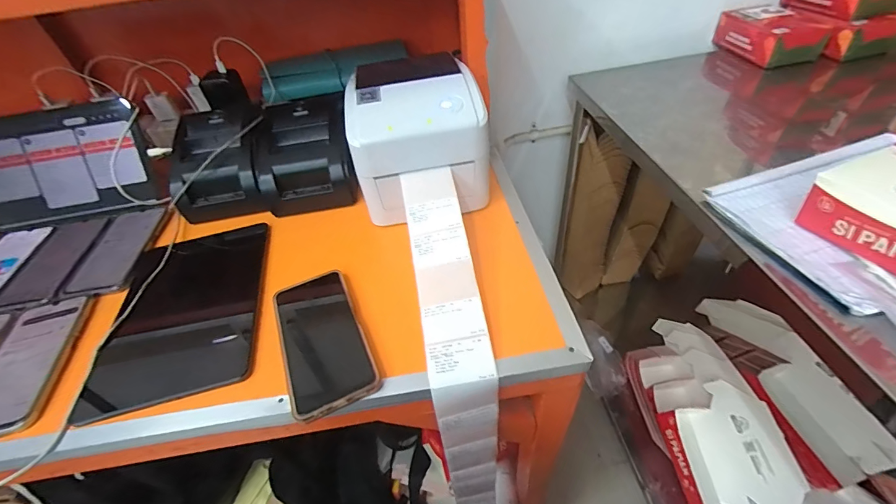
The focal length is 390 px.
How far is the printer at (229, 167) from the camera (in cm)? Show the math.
Edge pixels: (217, 110), (217, 219)
Actual size ≈ 16.6 cm
Size in the image = 219 - 110 = 109 px
Depth = focal length × actual size / size in the image = 390 × 16.6 / 109 = 59.4 cm
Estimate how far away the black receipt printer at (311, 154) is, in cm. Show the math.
Edge pixels: (293, 101), (312, 212)
Actual size ≈ 16.9 cm
Size in the image = √((312 - 293)² + (212 - 101)²) = 113 px
Depth = focal length × actual size / size in the image = 390 × 16.9 / 113 = 58.3 cm
